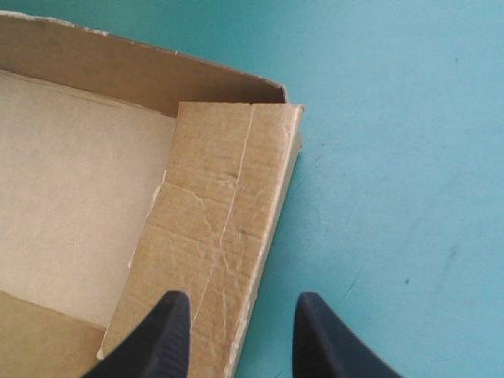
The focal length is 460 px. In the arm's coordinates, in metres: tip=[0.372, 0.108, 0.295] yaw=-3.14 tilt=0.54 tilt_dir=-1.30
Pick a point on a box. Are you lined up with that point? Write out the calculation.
Box: at (115, 169)
Going straight down, the gripper lands at: (281, 293)
Error right in the picture: about -0.130 m
Error up in the picture: about 0.093 m
Picture right, in the arm's axes = (cos(yaw), sin(yaw)) = (cos(-3.14), sin(-3.14)) = (-1.000, -0.002)
Picture up, in the arm's axes = (-sin(yaw), cos(yaw)) = (0.002, -1.000)
Move = error right * picture right + error up * picture up = -0.130 * (-1.000, -0.002) + 0.093 * (0.002, -1.000) = (0.130, -0.093) m
Target = tip + move = (0.372, 0.108) + (0.130, -0.093) = (0.502, 0.015) m
Length of the move = sqrt(0.130^2 + (-0.093)^2) = 0.160 m
Lined up (within 0.02 m)? 0.160 >= 0.02, so no
